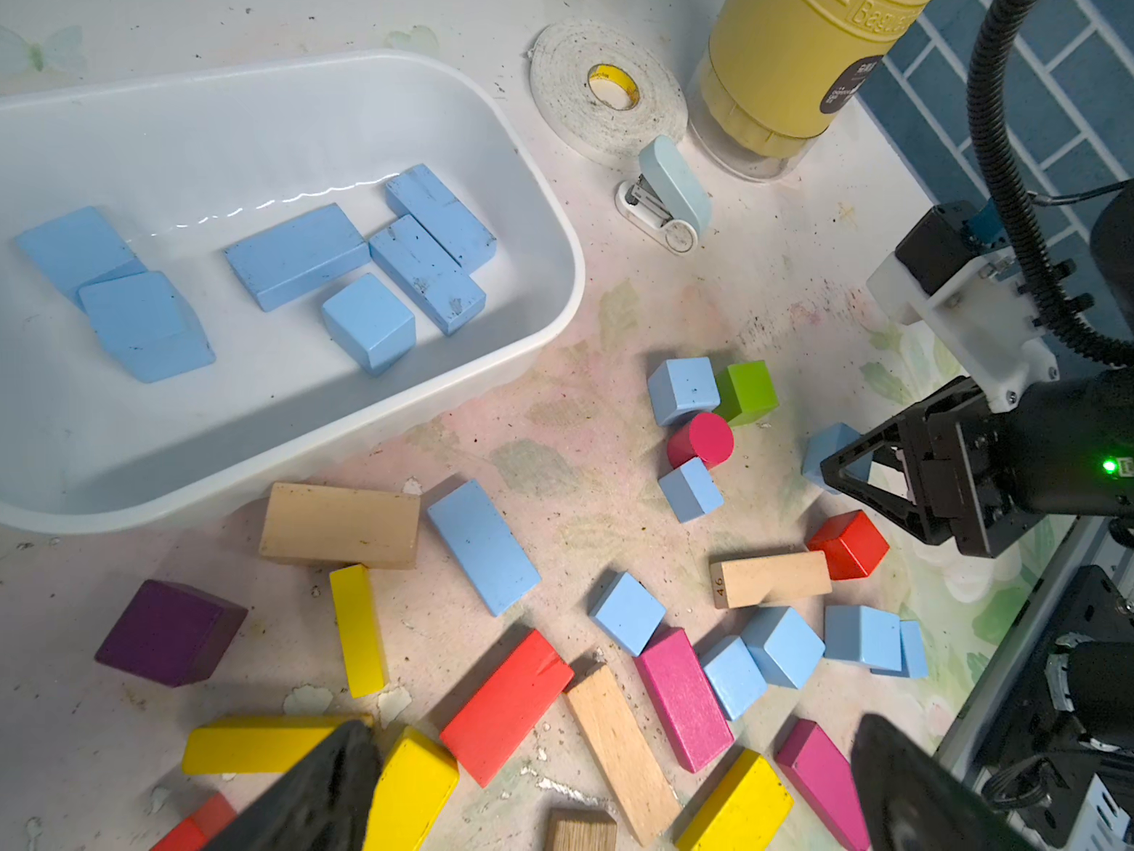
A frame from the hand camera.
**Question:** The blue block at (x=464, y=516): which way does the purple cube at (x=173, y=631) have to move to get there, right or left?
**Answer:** Right

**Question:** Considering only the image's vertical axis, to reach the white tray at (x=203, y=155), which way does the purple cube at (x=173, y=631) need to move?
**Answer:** Up

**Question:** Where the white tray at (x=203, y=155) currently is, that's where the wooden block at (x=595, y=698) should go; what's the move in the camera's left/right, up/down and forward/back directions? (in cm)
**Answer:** 18.3 cm to the left / 24.3 cm up / 1.1 cm back

